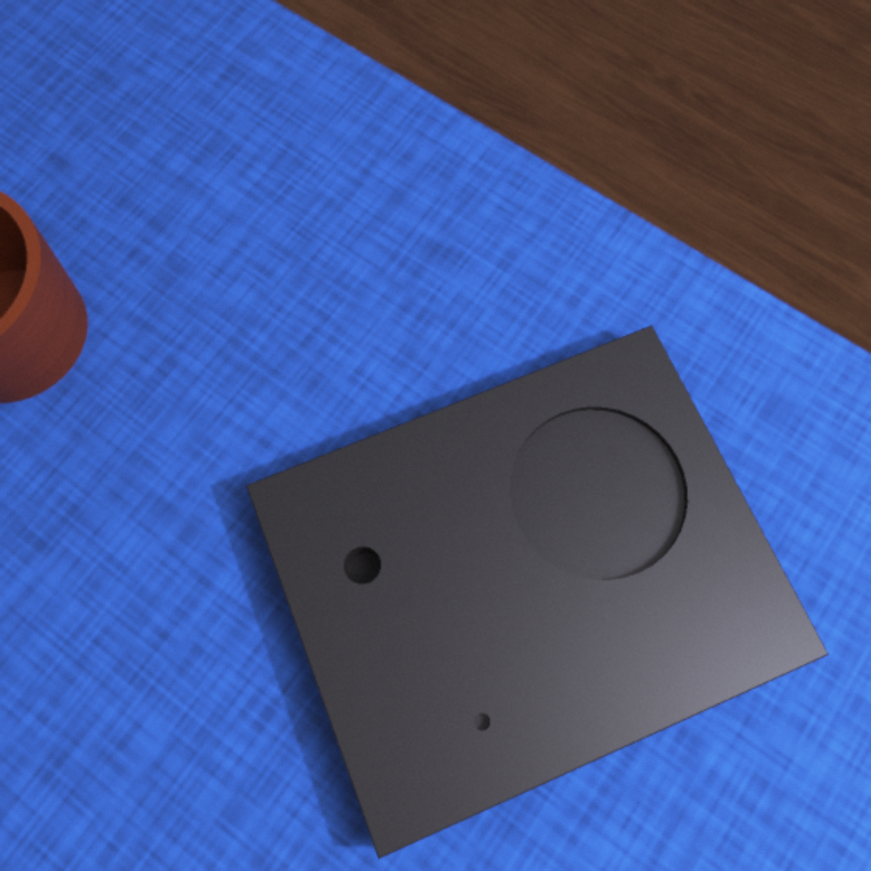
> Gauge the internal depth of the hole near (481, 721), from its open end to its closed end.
About 3 millimeters
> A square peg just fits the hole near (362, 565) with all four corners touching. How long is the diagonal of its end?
About 11 millimeters
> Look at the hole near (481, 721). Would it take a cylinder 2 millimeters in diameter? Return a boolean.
True
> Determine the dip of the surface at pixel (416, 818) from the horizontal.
About 0°
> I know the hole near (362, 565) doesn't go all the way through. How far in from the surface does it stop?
About 13 millimeters
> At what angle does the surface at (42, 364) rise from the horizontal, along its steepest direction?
About 84°
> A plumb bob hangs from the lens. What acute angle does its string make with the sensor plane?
About 73°
